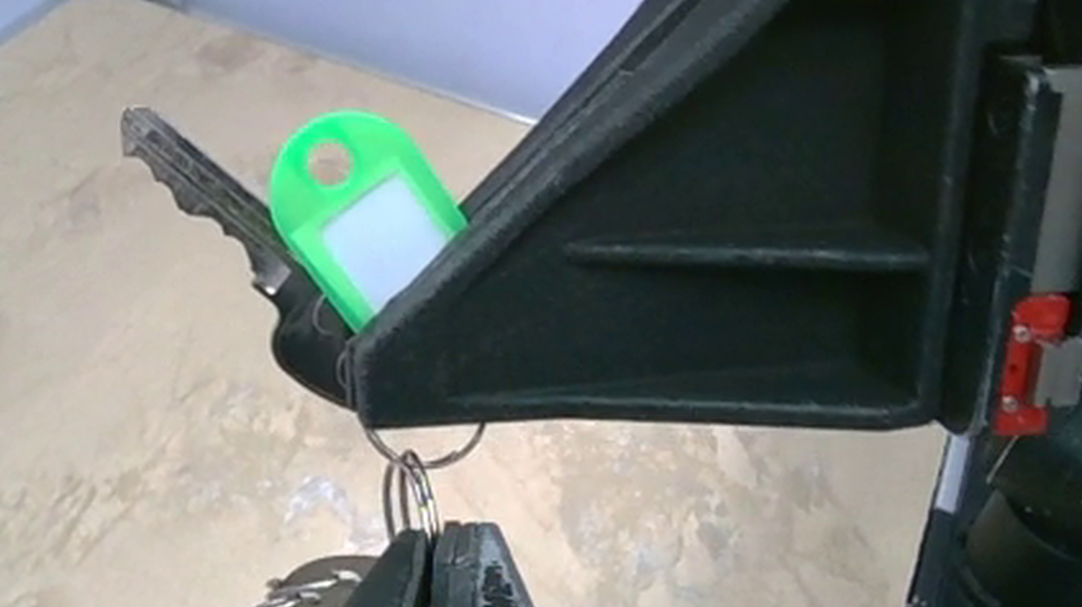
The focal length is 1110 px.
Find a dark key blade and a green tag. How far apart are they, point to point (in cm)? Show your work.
Dark key blade: pixel (201, 185), depth ~ 15.1 cm
Green tag: pixel (367, 218), depth ~ 15.4 cm
Gap across the image ~ 2.3 cm
Depth gap = 15.4 - 15.1 = 0.3 cm
Distance = sqrt(gap across the image**2 + depth gap**2) = sqrt(2.3**2 + 0.3**2) = 2.3 cm
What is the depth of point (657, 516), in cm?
55.8
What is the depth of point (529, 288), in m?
0.15
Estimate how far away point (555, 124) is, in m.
0.16
